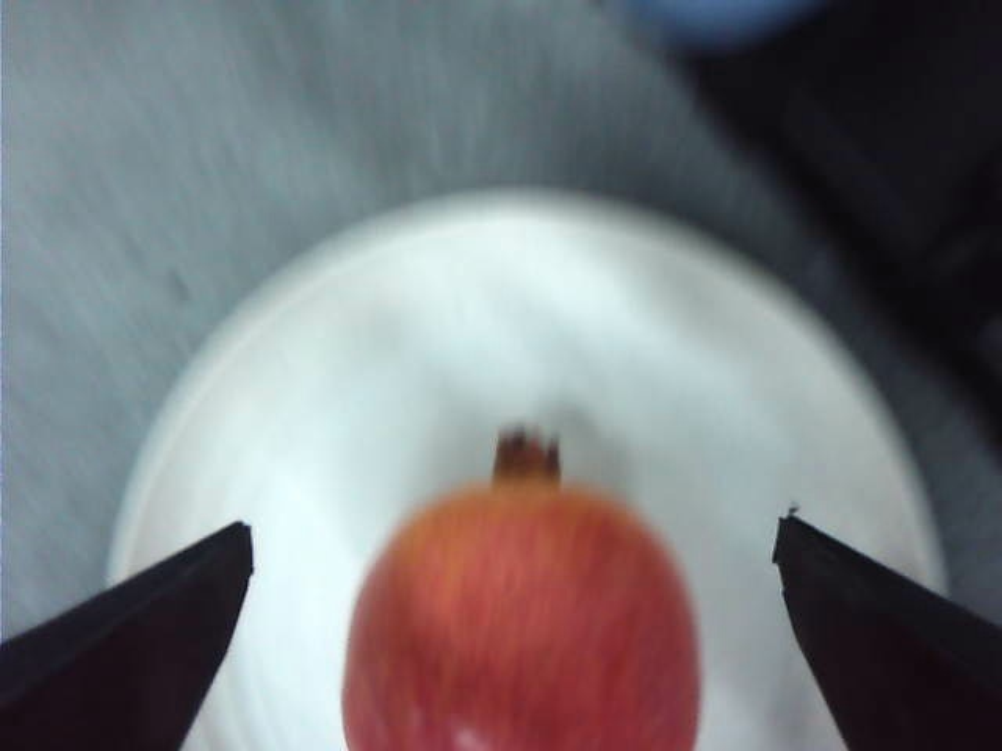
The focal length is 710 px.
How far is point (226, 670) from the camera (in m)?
0.10
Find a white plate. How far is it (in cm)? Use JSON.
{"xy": [392, 376], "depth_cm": 19.7}
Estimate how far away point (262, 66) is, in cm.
21.0
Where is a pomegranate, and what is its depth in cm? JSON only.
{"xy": [523, 628], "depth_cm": 12.1}
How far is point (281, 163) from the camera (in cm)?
20.7
